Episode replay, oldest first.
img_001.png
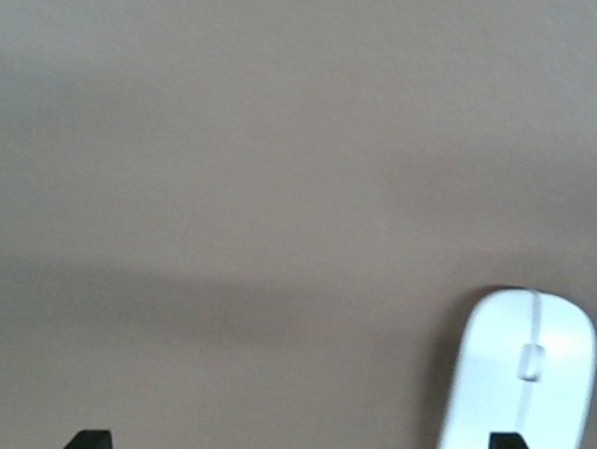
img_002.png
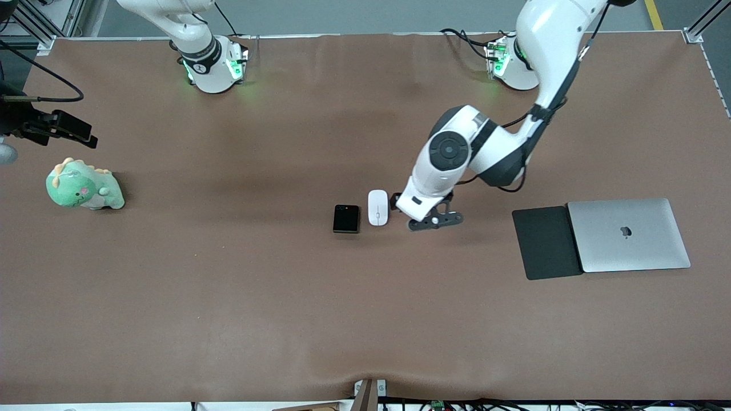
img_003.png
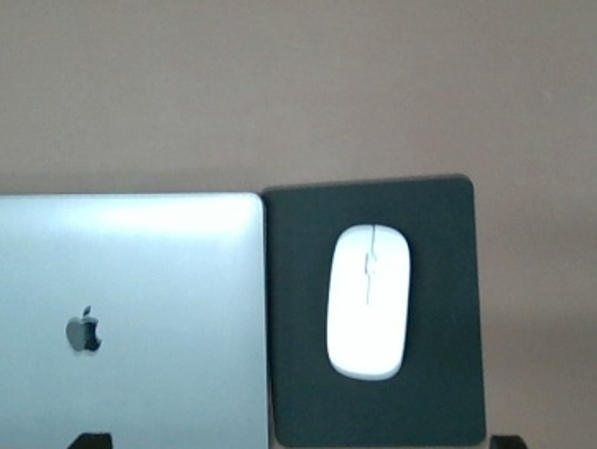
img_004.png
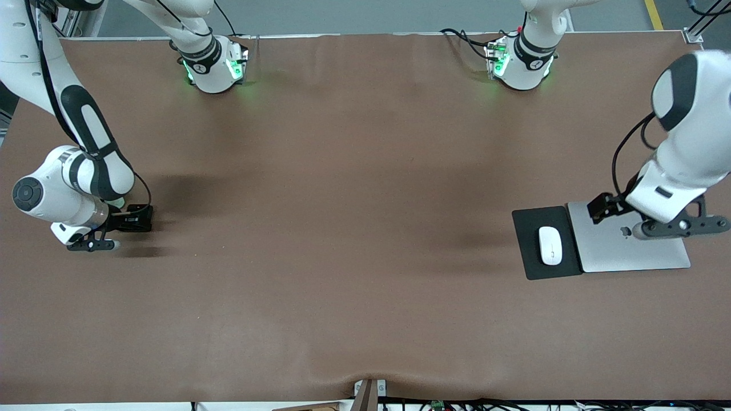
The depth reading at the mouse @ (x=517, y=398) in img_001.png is 10.3 inches.
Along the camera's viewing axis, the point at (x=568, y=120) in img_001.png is 10.0 inches out.
